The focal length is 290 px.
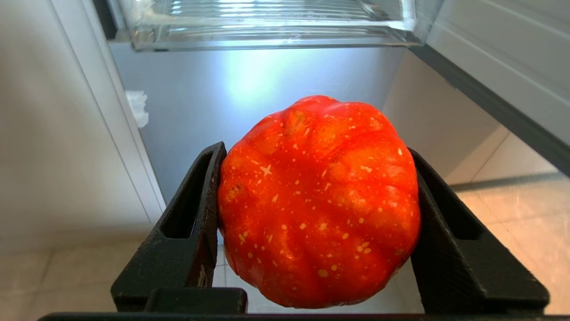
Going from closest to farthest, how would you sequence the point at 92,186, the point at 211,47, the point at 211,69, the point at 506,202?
the point at 211,47 < the point at 211,69 < the point at 92,186 < the point at 506,202

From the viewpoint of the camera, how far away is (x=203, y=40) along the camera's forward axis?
0.426 metres

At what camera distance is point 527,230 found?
1231mm

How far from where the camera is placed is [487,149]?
3.936 ft

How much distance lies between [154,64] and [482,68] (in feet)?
1.857

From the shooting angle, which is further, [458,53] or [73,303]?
[73,303]

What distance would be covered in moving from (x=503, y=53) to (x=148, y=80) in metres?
0.605

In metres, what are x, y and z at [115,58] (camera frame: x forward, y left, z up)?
(0.551, 0.324, 0.188)

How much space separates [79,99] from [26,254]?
28.12 inches

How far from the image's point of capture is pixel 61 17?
55.4cm

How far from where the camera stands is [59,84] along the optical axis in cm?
64.0

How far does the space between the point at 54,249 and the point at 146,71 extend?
0.858 meters

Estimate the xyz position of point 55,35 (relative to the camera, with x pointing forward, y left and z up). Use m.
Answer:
(0.574, 0.454, 0.240)

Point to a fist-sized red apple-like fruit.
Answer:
(318, 205)

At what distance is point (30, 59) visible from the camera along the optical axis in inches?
23.31

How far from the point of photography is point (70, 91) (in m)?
0.654

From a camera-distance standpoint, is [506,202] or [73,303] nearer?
[73,303]

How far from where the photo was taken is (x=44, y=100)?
656mm
